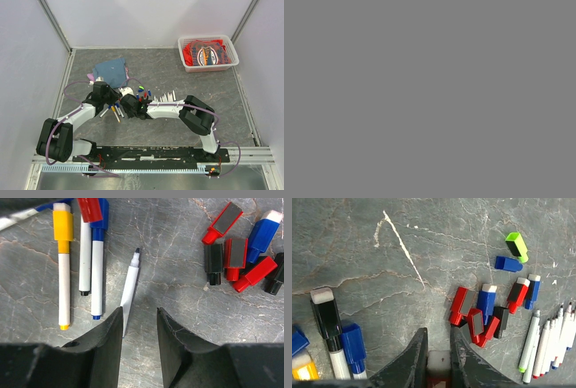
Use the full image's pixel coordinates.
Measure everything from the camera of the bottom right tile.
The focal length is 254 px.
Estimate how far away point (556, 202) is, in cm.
30.2
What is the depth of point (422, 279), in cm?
20.6
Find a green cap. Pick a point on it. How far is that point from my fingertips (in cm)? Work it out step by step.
Where the fingertips would meet: at (439, 333), depth ≈ 14.9 cm
Green cap: at (516, 245), depth ≈ 25.2 cm
Forward = object depth - fingertip depth = 25.2 - 14.9 = 10.3 cm
Right of the fingertips ≈ 7.5 cm
Down from the fingertips ≈ -7.3 cm
Total distance = √(forward² + right² + down²) = √(10.3² + 7.5² + (-7.3)²) = 14.7 cm
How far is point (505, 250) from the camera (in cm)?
26.1
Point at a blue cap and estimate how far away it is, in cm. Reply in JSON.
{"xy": [508, 264], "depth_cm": 25.0}
